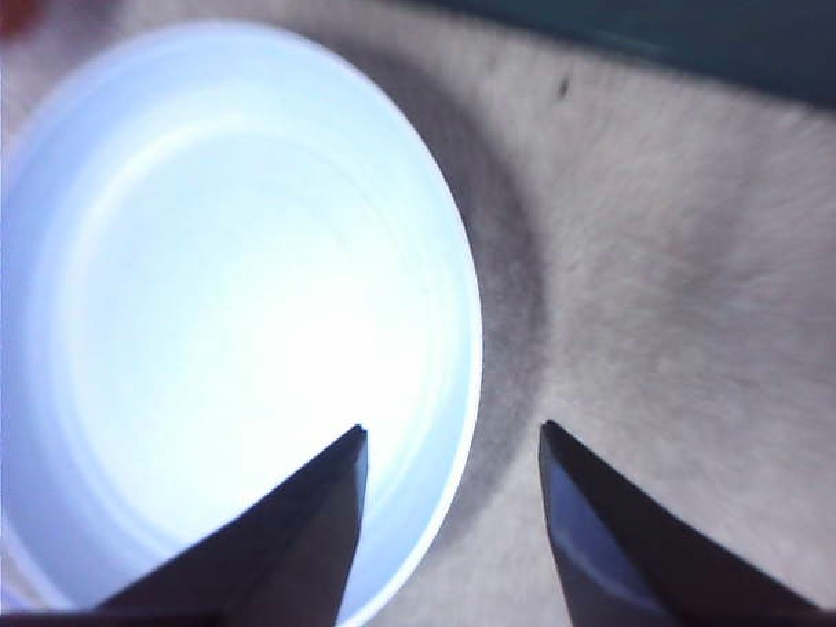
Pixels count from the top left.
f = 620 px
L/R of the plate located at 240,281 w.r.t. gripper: left
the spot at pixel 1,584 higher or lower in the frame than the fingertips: lower
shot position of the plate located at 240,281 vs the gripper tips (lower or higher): higher
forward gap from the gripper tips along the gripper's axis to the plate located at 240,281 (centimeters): 10.2
